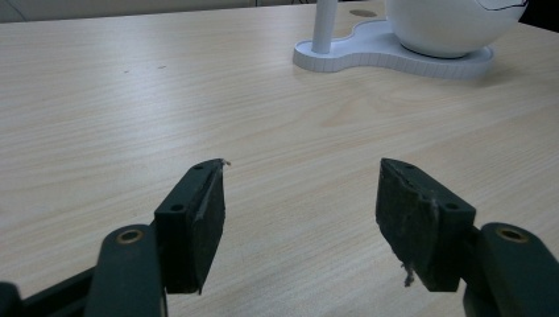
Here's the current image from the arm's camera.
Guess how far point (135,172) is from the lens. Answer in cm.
~17.3 cm
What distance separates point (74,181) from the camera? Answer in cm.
~16.4 cm
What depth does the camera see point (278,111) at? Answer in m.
~0.236 m
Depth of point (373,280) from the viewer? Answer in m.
~0.130 m
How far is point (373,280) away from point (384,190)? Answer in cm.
~5.6 cm
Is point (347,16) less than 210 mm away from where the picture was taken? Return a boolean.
false
